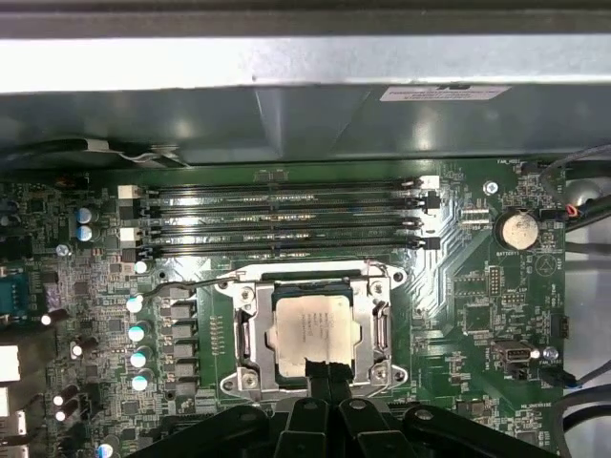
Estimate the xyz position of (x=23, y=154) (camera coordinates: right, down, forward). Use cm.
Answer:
(-10.2, -2.9, 13.6)

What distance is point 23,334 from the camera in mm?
183

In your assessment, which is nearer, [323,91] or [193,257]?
[323,91]

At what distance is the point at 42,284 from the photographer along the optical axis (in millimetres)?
199

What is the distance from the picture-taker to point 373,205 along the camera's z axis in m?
0.202

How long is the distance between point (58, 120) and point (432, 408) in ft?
0.483

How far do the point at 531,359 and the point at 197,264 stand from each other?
0.195 meters

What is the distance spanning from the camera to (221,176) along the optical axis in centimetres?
20.0

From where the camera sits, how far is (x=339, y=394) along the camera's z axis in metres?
0.126

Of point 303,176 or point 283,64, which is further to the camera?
point 303,176

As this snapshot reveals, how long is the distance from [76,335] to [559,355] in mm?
270

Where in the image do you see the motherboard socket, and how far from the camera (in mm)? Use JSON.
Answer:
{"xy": [245, 336], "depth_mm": 201}

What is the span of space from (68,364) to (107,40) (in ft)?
0.679

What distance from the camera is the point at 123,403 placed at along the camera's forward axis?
0.673ft

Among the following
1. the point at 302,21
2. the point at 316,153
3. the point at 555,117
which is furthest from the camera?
the point at 316,153

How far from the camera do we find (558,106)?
0.109 meters

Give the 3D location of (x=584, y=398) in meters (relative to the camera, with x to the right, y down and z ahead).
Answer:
(0.141, 0.082, 0.188)

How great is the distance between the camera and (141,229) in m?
0.187
